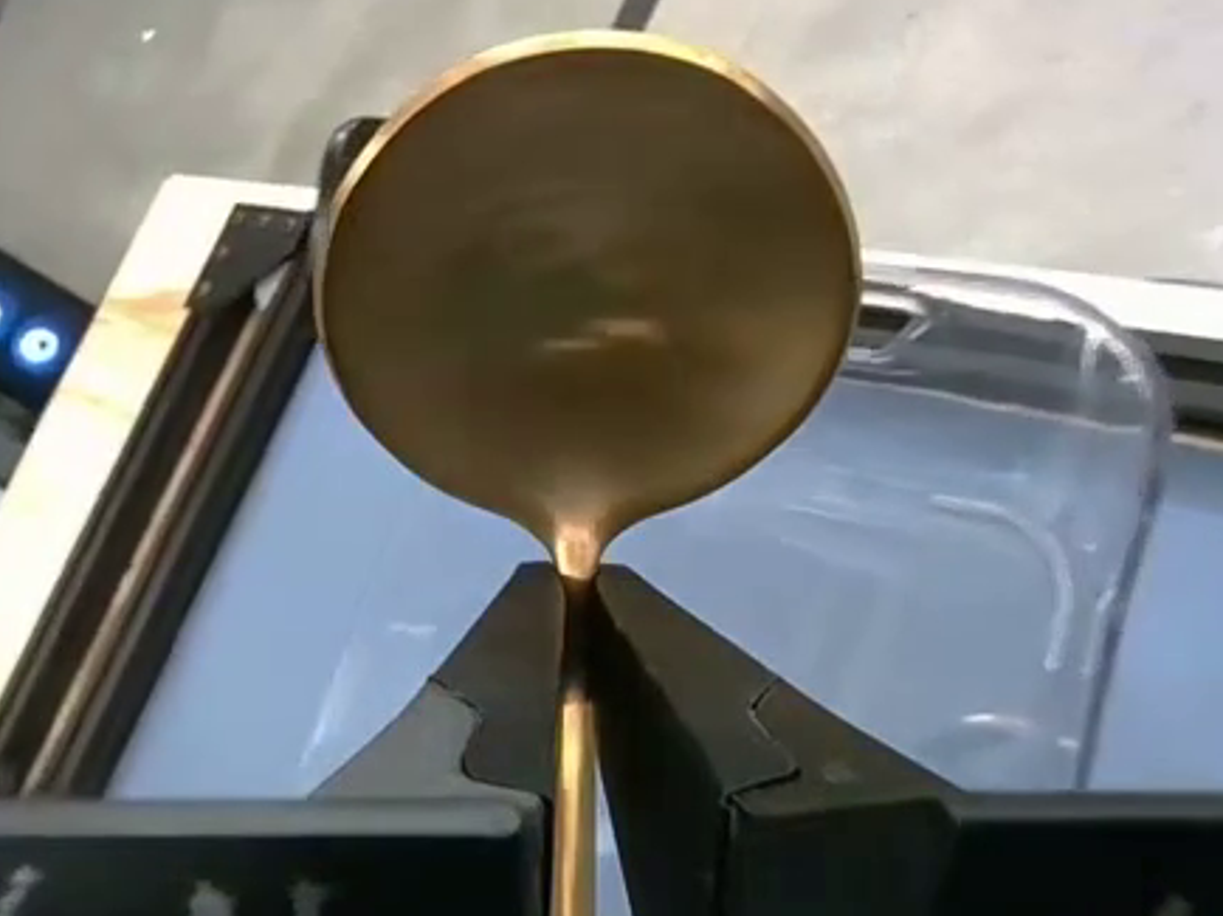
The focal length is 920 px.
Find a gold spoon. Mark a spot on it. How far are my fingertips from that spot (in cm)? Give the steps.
Where the fingertips would meet: pixel (593, 611), depth ~ 10.9 cm
Gold spoon: pixel (587, 255), depth ~ 10.5 cm
Forward = object depth - fingertip depth = 10.5 - 10.9 = -0.4 cm
Right of the fingertips ~ -0.1 cm
Down from the fingertips ~ -4.1 cm
Total distance = sqrt(forward**2 + right**2 + down**2) = sqrt((-0.4)**2 + (-0.1)**2 + (-4.1)**2) = 4.1 cm
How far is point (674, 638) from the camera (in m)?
0.08
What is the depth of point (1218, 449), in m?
0.23
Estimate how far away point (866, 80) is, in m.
1.30
